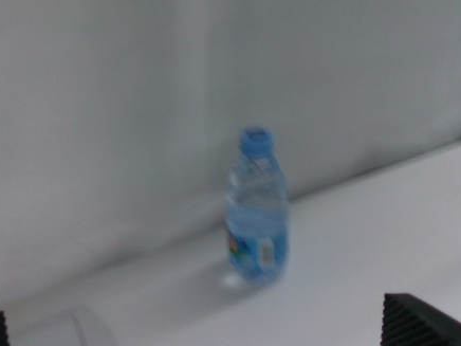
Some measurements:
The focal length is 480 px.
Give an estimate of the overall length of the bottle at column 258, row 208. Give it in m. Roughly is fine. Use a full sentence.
Lengthwise, the bottle at column 258, row 208 comes in at around 0.14 meters.

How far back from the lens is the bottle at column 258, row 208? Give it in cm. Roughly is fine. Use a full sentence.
From the lens, the bottle at column 258, row 208 is about 42 centimeters away.

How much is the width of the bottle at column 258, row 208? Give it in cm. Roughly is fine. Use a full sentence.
The estimated width of the bottle at column 258, row 208 is 5 centimeters.

